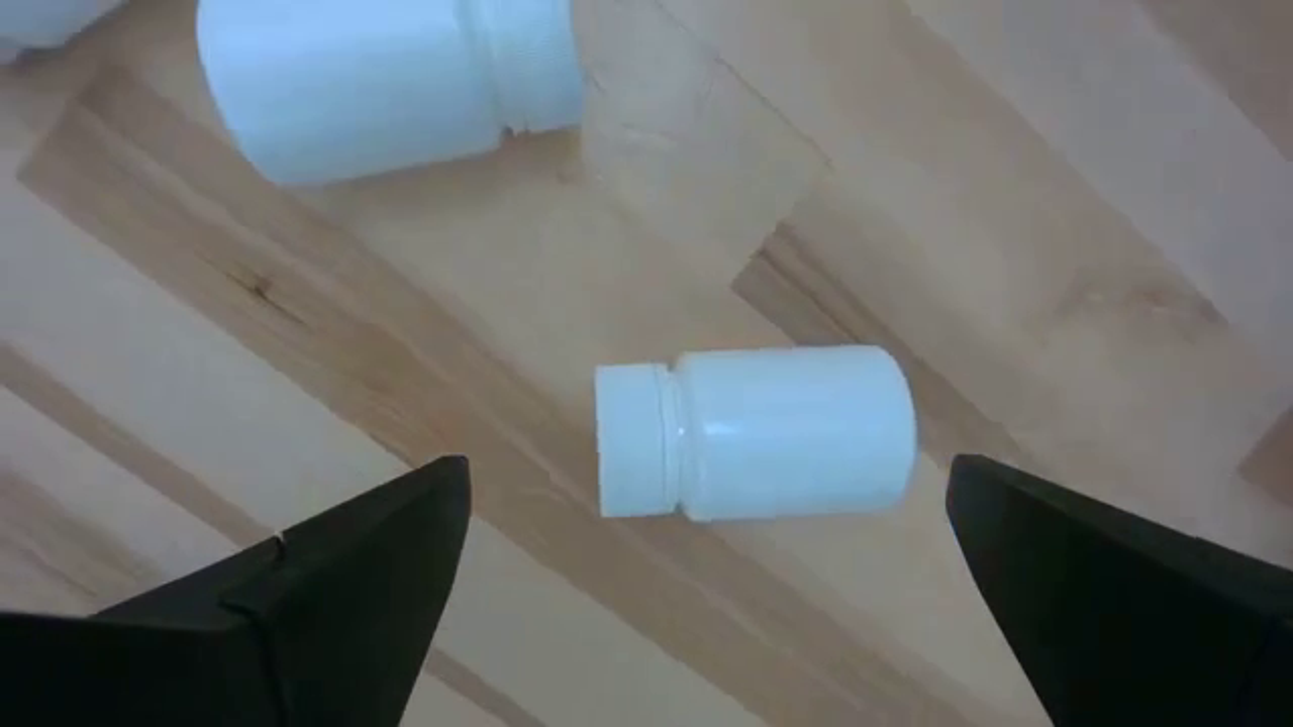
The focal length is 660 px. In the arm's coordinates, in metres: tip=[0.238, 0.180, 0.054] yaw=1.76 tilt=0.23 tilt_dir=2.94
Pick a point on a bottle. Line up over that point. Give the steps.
Bottle: at (756, 433)
Where the gripper would land: (686, 431)
Error right in the image ≈ 0.015 m
Error up in the image ≈ -0.001 m
Image right, in the arm's axes = (cos(yaw), sin(yaw)) = (cos(1.76), sin(1.76)) = (-0.188, 0.982)
Image up, in the arm's axes = (-sin(yaw), cos(yaw)) = (-0.982, -0.188)
Move = error right × image right + error up × image up = 0.015 × (-0.188, 0.982) + (-0.001) × (-0.982, -0.188) = (-0.002, 0.015) m
Target = tip + move = (0.238, 0.180) + (-0.002, 0.015) = (0.236, 0.195) m
Distance to move = √((-0.002)² + 0.015²) = 0.015 m
Lined up before the move (within 0.02 m)? 0.015 < 0.02, so yes
